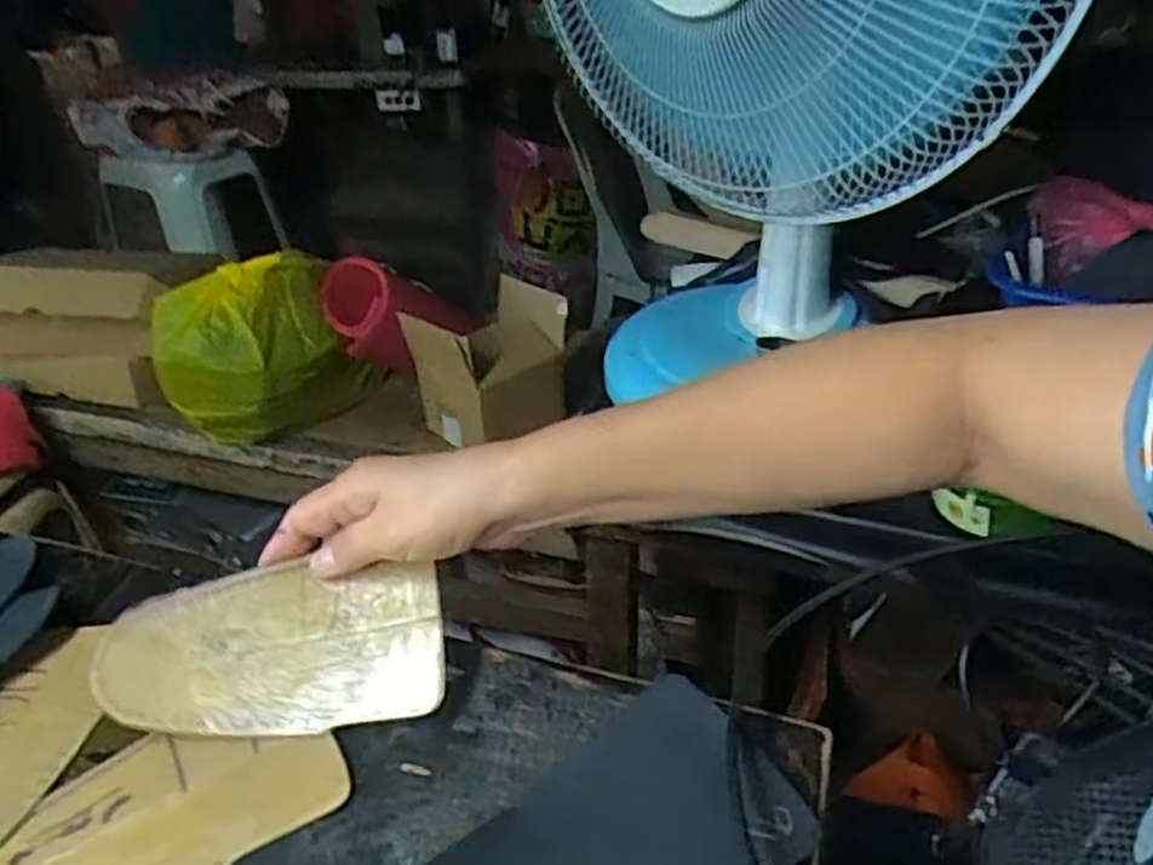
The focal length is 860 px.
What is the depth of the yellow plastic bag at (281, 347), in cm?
105.8
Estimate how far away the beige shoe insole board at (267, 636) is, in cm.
40.7
